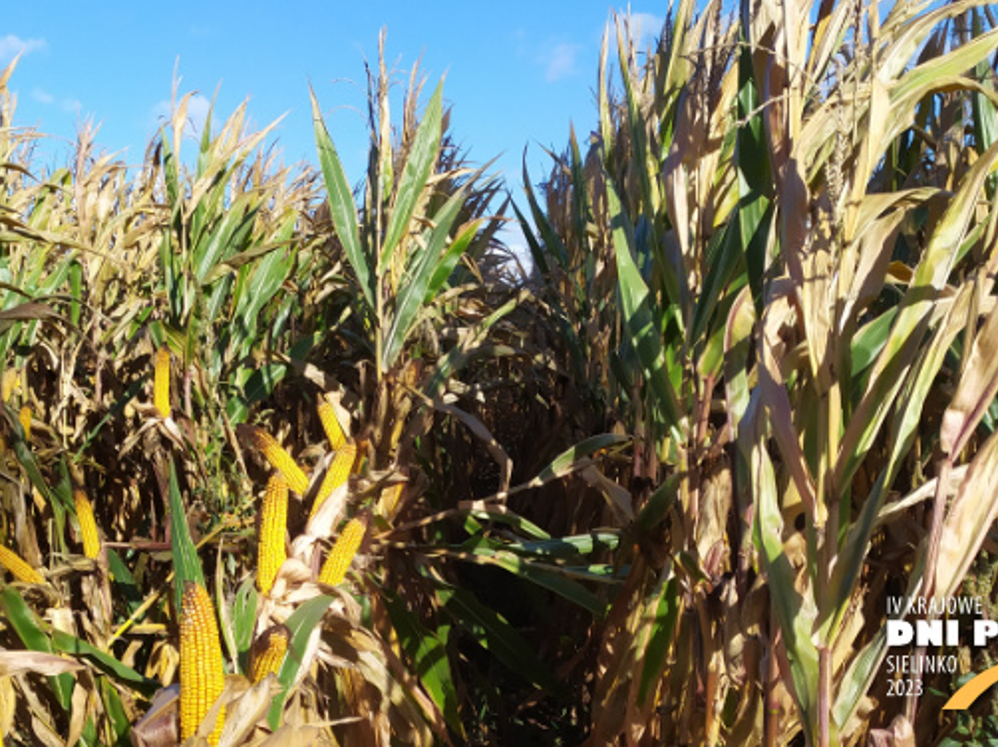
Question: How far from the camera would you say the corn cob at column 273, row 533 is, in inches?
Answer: It's about 74.1 inches away.

